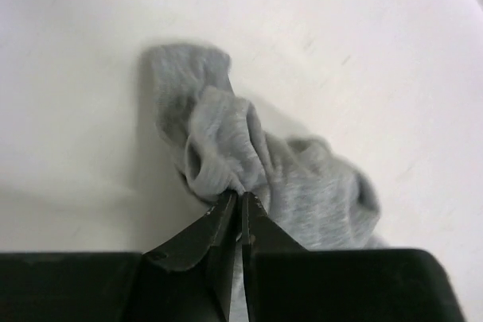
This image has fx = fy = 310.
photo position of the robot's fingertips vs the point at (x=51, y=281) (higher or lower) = higher
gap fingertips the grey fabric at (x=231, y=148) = 3 cm
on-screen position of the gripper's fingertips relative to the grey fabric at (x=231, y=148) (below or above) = below
